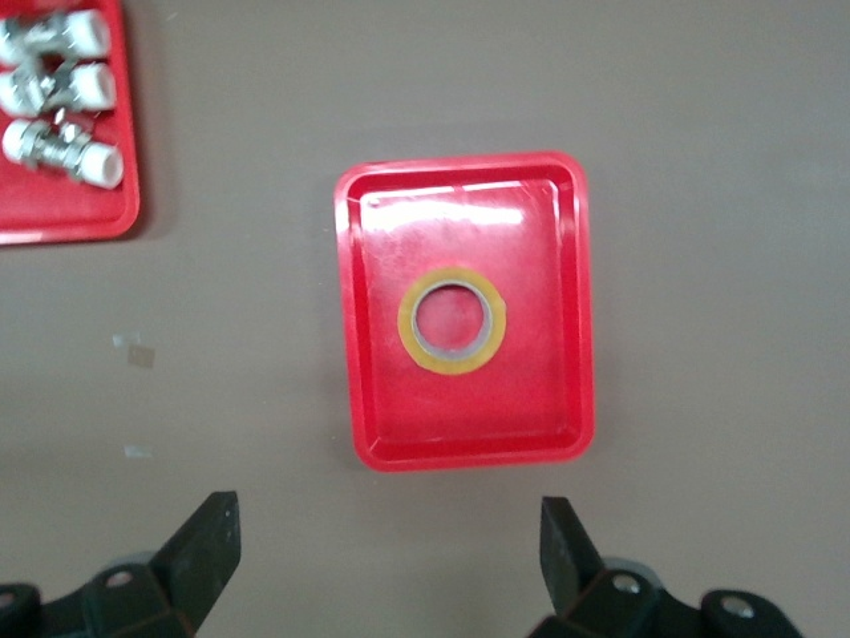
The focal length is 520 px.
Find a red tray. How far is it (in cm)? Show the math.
Pixel: (494, 225)
Edge pixels: (458, 159), (478, 465)
Apparent size = sqrt((478 - 458)**2 + (465 - 159)**2) = 307 px
Actual size ~ 32.8 cm
Depth = focal length * actual size / apparent size = 520 * 32.8 / 307 = 55.6 cm
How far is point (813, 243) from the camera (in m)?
0.569
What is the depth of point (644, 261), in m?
0.572
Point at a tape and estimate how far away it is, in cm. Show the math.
Pixel: (465, 359)
Edge pixels: (397, 320), (505, 320)
Apparent size = 505 - 397 = 108 px
Actual size ~ 11.7 cm
Depth = focal length * actual size / apparent size = 520 * 11.7 / 108 = 56.3 cm
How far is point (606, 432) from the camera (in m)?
0.591
